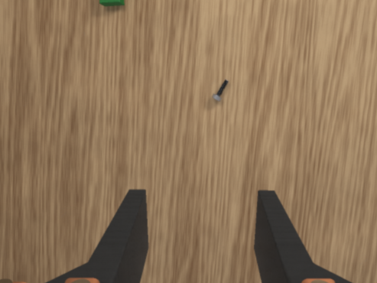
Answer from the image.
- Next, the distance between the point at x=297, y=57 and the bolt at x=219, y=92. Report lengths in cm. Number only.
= 9.2
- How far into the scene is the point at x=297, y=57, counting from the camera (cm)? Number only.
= 33.4
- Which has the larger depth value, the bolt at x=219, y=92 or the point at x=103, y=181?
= point at x=103, y=181
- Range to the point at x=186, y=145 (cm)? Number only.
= 37.9
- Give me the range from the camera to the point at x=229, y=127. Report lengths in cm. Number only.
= 36.3
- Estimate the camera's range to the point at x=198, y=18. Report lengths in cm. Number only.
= 35.4
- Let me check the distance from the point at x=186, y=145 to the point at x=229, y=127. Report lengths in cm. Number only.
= 5.6
